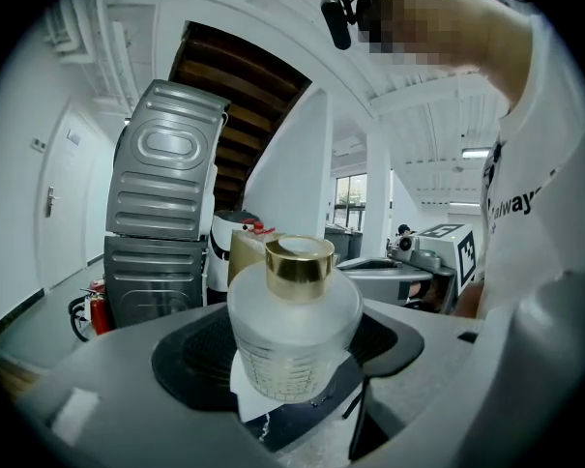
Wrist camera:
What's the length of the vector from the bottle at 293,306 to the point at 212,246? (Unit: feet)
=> Around 4.9 ft.
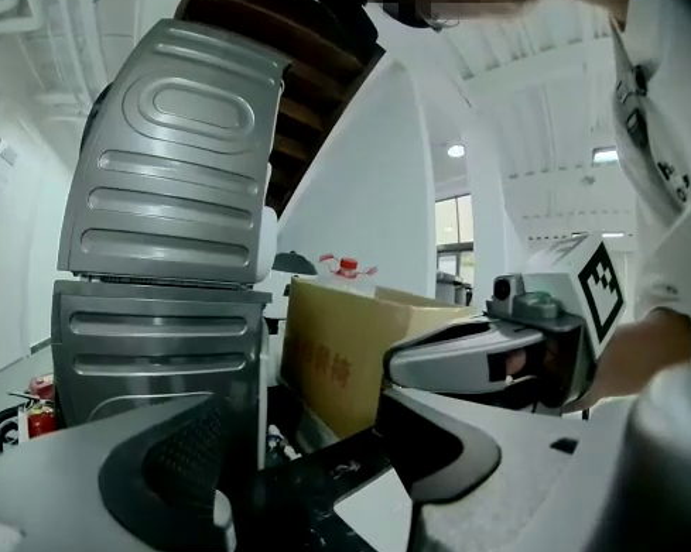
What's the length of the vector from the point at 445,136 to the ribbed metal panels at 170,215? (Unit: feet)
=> Around 13.6 ft.
